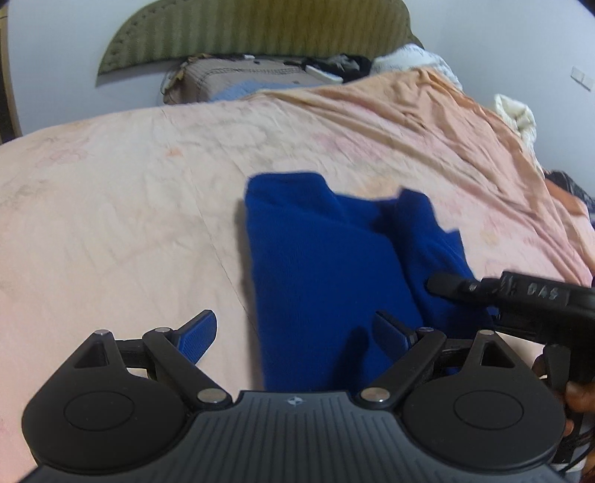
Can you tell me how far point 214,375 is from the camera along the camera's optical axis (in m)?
0.165

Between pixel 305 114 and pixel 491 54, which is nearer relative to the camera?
pixel 305 114

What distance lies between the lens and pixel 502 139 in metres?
0.497

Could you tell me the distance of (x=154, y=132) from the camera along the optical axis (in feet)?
1.230

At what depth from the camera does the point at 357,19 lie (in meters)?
1.125

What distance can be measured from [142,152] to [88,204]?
0.119 m

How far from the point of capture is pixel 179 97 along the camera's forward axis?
955 mm

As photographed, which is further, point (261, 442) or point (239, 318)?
point (239, 318)

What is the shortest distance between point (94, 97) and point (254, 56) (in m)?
0.765

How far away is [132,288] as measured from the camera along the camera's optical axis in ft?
0.646

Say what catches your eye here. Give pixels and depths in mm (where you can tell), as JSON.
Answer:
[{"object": "blue garment", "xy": [328, 268]}, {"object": "bed", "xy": [111, 178], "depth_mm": 285}]

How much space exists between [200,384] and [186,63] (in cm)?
123.9

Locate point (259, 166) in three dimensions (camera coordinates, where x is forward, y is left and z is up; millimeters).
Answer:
(341, 45, 102)

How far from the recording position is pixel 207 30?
0.885 m

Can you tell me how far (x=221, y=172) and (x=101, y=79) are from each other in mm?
1078

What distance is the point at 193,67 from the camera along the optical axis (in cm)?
86.1

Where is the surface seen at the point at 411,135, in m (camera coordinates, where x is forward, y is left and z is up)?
(0.447, -0.211, 0.201)

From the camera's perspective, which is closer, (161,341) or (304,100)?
(161,341)
